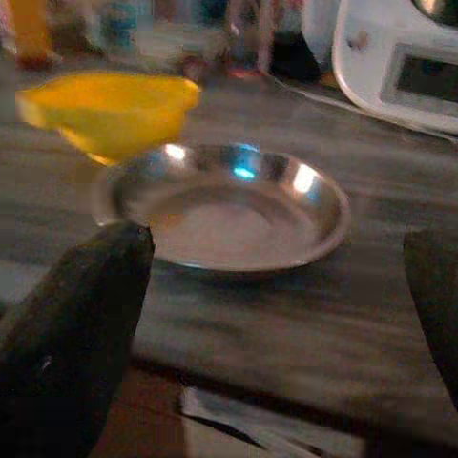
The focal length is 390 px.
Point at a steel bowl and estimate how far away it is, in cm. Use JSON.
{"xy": [228, 209], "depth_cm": 27.7}
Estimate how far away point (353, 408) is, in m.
0.167
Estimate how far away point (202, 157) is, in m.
0.297
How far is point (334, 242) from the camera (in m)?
0.208
